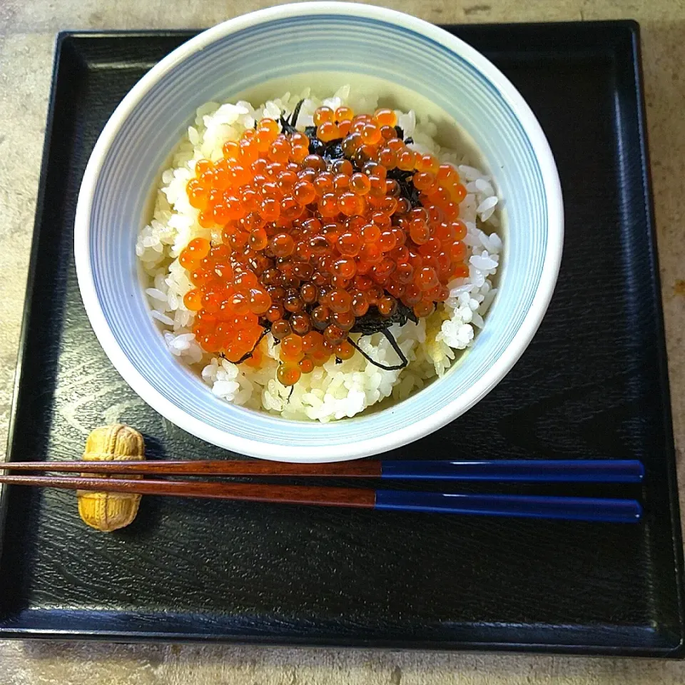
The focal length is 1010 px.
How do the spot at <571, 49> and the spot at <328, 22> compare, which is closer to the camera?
The spot at <328, 22>.
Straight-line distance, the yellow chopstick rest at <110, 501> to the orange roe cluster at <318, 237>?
Roughly 11.9 cm.
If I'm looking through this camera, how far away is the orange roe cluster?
Roughly 31.8 cm.
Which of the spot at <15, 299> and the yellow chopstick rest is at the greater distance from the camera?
The spot at <15, 299>.
